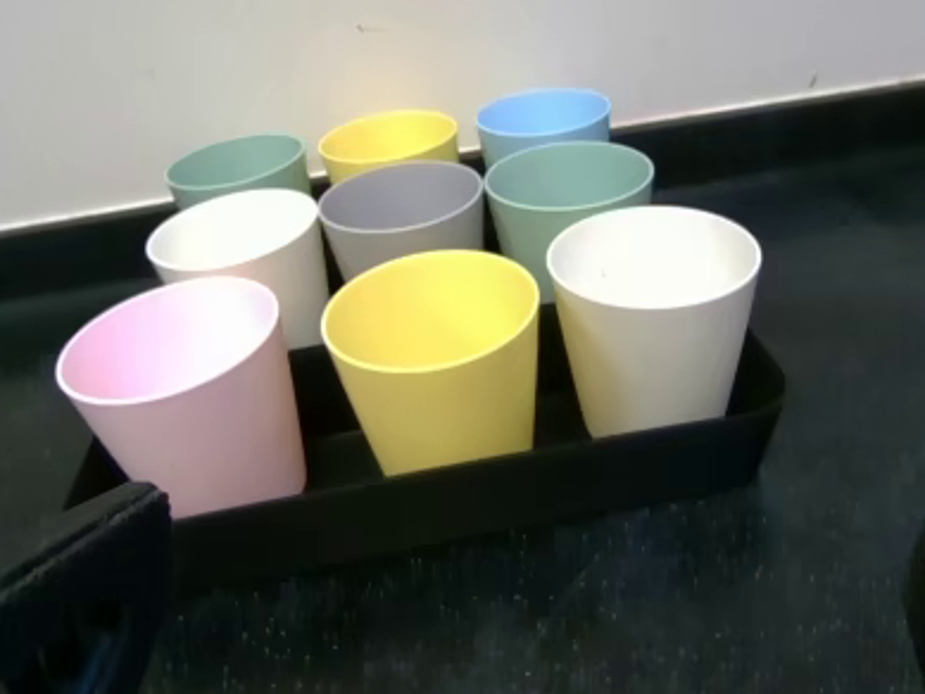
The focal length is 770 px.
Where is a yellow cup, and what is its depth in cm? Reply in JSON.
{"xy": [429, 322], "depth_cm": 31.9}
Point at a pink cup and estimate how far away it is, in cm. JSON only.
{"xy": [165, 343], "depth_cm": 31.4}
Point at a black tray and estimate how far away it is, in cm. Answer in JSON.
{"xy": [360, 516], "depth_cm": 27.7}
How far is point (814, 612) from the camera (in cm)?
25.2
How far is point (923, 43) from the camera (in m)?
0.522
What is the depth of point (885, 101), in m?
0.534
